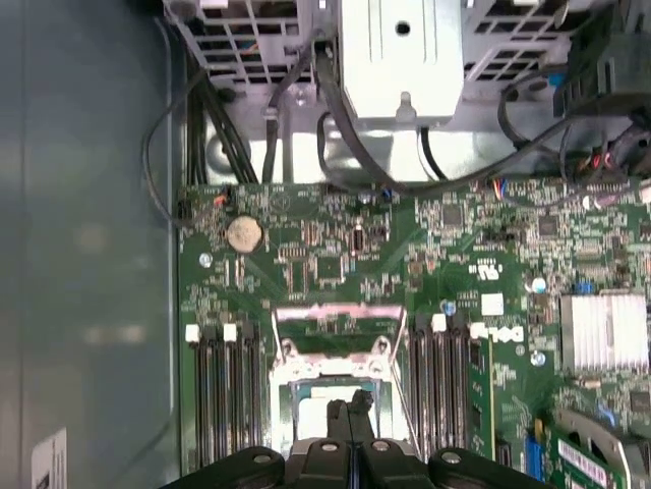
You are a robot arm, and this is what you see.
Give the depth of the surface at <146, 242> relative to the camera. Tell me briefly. The camera is separated from the surface at <146, 242> by 20.4cm.
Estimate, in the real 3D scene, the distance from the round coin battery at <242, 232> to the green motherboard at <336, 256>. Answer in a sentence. distance from the round coin battery at <242, 232> to the green motherboard at <336, 256> is roughly 5.6cm
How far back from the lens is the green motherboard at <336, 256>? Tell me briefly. The green motherboard at <336, 256> sits 24.0cm from the camera.
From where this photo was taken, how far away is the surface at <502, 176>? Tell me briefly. The camera is separated from the surface at <502, 176> by 24.9cm.
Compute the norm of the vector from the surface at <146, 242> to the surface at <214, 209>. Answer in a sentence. The estimated distance from the surface at <214, 209> to the surface at <146, 242> is 4.8cm.
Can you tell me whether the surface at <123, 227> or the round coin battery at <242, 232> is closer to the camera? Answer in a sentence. The surface at <123, 227> and the round coin battery at <242, 232> differ in depth, and the closer of them is the surface at <123, 227>.
